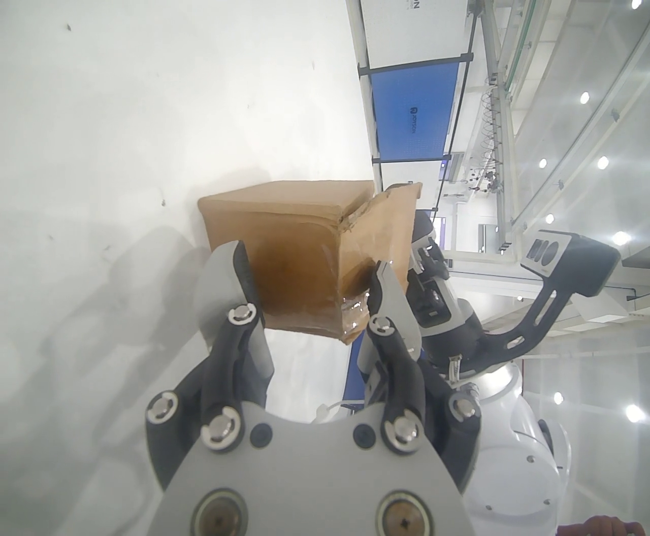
camera to the spot at (x=327, y=380) distance pls
Give it in m. Leave out the unit. -> 0.424
Depth check: which is nearer the camera, the spot at (x=548, y=486) or the spot at (x=317, y=274)? -> spot at (x=317, y=274)
The spot at (x=478, y=221): more than 10m from the lens or not? Answer yes or no. -> No.
Identify whichever of the spot at (x=129, y=419) and the spot at (x=513, y=446) lies farther from the camera. -> spot at (x=513, y=446)
At what distance from the camera does the spot at (x=421, y=364) appear? Give it in m. Leave out the unit. -> 0.087
how far the spot at (x=478, y=221) from the spot at (x=513, y=446)
Give it in m. Leave out the unit. -> 7.265
